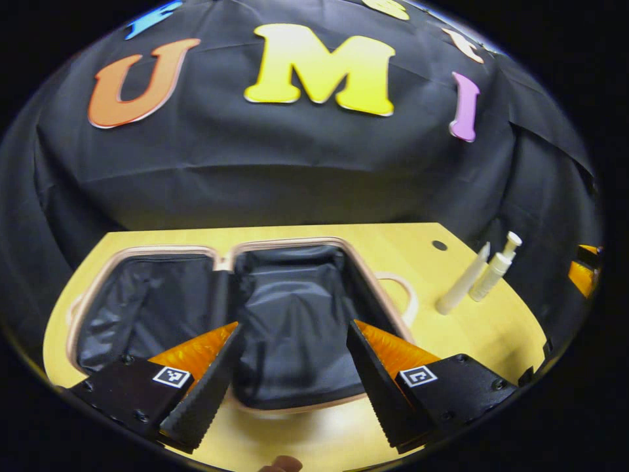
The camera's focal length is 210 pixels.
(1) Looking from the camera, how much further away is the spot at (237, 109) than the spot at (370, 357)? I need it in cm. Roughly is fine.
Solution: 23
(2) From the camera, how far is the white squeeze tube @ (462, 288)? I need it in cm. Roughly is fine.
Solution: 28
(3) Measure the spot at (377, 358) to the white squeeze tube @ (462, 288), straight line. I need it in cm. Roughly is fine.
Solution: 29
(4) What's the z-distance of the spot at (377, 358) from the camera? I need it in cm. Roughly is fine.
Solution: 9
